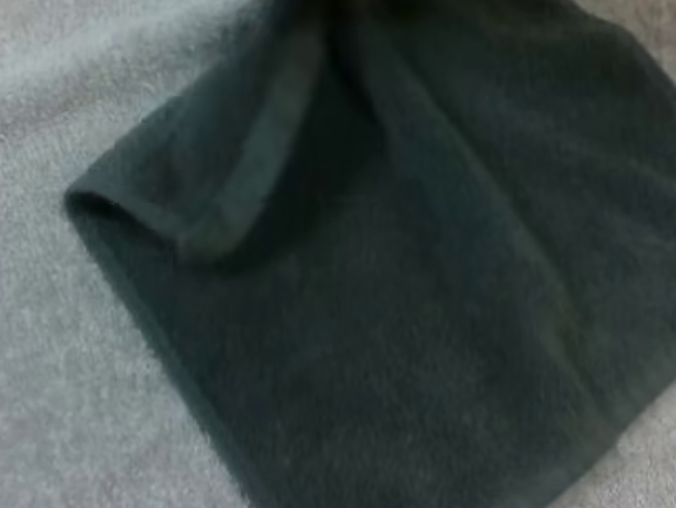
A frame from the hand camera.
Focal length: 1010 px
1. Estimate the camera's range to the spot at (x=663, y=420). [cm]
34.8 cm.
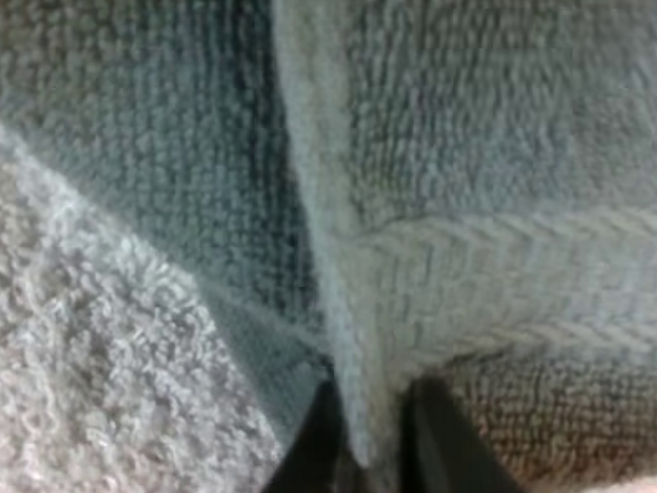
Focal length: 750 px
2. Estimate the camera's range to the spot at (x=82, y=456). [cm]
11.4 cm.
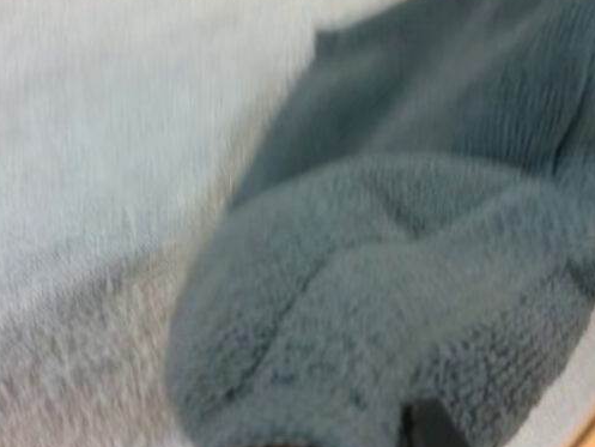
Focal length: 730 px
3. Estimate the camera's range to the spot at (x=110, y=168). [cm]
37.3 cm.
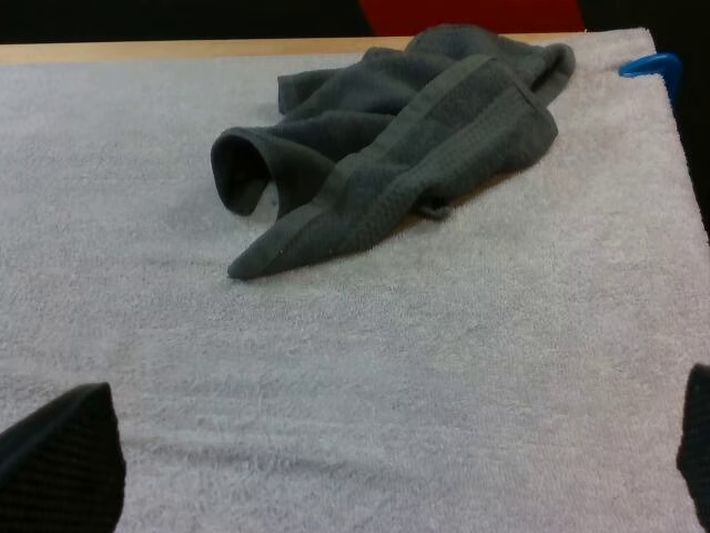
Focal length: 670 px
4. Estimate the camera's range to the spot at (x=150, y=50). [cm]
74.4 cm.
